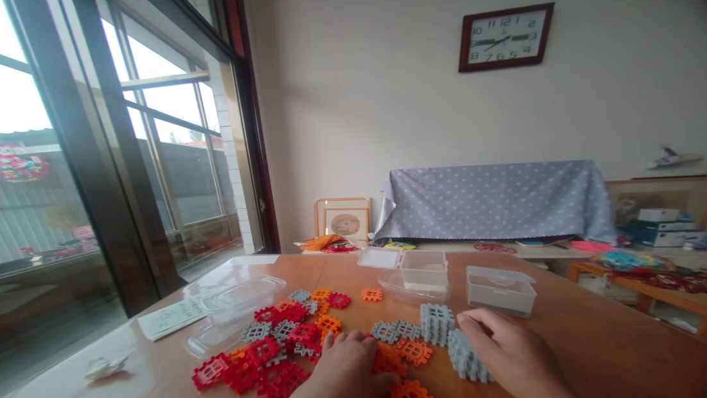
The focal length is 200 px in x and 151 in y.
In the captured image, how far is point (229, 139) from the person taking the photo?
58.84 inches

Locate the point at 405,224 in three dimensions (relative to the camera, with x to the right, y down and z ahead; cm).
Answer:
(39.3, 26.2, 158.0)

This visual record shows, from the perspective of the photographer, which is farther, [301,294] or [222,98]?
[222,98]

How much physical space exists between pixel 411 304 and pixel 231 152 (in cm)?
169.0

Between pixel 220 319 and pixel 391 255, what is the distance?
0.468 m

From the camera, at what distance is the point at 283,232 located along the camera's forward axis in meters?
1.913

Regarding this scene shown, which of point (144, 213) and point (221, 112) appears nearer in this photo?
point (144, 213)

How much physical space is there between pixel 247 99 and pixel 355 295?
1665 mm

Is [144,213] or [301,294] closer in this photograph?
[301,294]

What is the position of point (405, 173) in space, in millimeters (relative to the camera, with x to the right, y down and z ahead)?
(362, -235, 1511)

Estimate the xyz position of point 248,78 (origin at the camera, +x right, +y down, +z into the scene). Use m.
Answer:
(-0.682, -1.025, 1.370)

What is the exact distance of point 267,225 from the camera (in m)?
1.581

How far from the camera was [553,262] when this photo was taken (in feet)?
5.817

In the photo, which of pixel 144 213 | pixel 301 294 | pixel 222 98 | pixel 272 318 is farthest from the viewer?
pixel 222 98

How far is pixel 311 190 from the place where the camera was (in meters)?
1.907

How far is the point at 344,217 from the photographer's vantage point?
1810 millimetres

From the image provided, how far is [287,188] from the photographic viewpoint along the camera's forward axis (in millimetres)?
1905

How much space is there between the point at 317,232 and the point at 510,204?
1523 millimetres

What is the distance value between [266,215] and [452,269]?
1.370 metres

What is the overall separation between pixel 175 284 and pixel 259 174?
103.8 centimetres

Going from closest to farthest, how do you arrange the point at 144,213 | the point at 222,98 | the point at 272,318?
the point at 272,318, the point at 144,213, the point at 222,98

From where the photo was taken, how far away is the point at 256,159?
149.8 centimetres

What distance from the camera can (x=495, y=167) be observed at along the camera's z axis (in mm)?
1515
